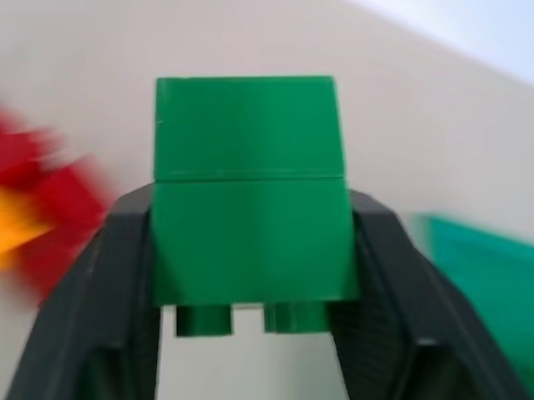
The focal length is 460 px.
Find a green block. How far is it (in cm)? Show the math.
Location: (223, 128)
Opposite edges: (157, 130), (339, 128)
Size in pixels = √((339 − 157)² + (130 − 128)²) = 182 px
True size ≈ 3.1 cm
Depth = focal length × true size / size in pixels = 460 × 3.1 / 182 = 7.8 cm
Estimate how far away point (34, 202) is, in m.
0.252
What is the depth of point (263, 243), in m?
0.071
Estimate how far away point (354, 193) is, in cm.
8.2
